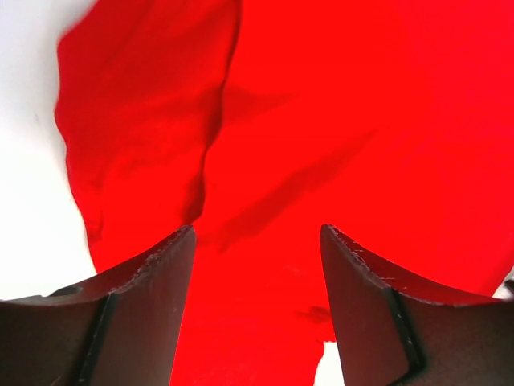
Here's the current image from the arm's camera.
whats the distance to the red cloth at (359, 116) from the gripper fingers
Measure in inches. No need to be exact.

It measures 5 in.

